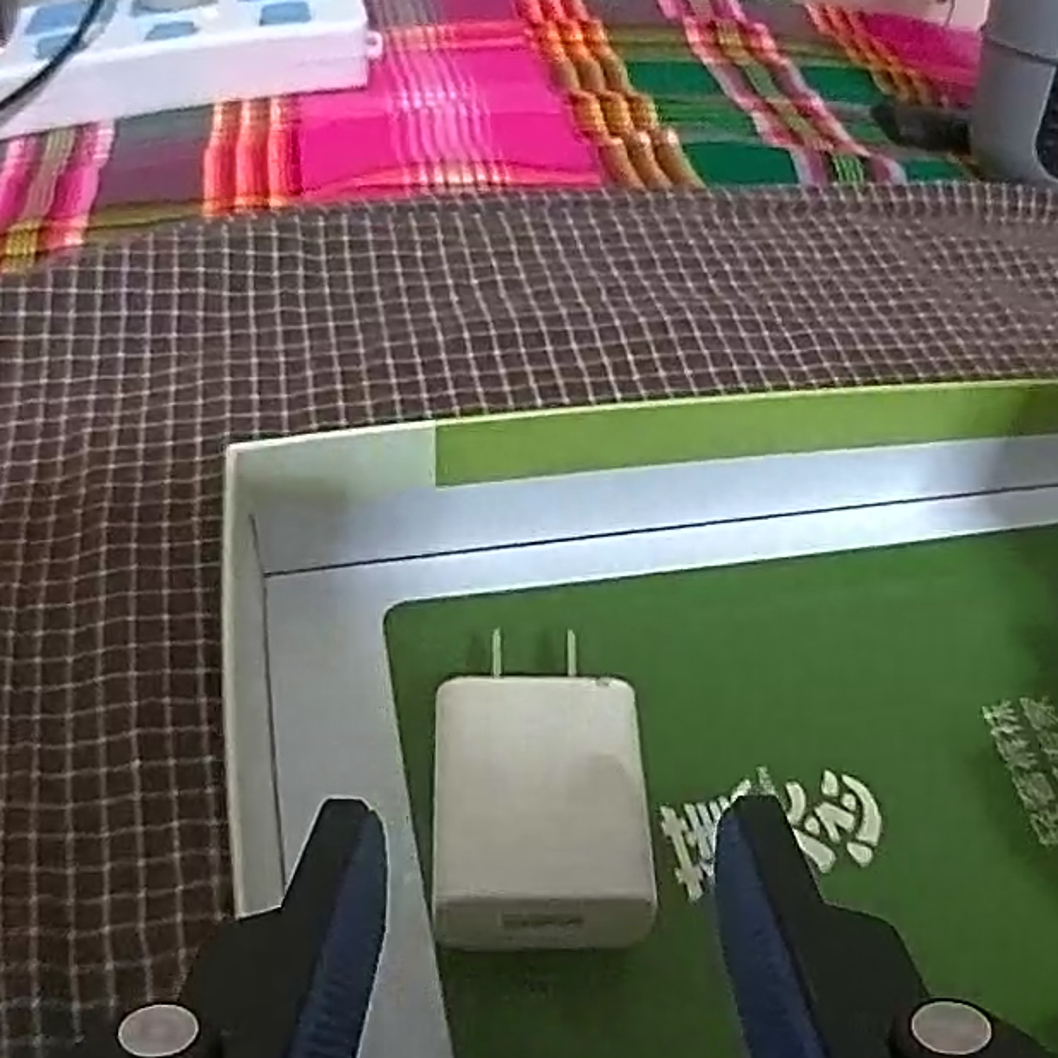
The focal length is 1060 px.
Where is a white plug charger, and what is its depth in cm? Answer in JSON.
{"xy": [542, 818], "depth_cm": 15.0}
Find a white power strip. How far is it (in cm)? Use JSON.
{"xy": [160, 71], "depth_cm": 32.1}
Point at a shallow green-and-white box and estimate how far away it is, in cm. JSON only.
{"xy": [719, 463], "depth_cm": 20.4}
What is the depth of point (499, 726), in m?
0.160
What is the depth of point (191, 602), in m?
0.195
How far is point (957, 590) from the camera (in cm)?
21.0
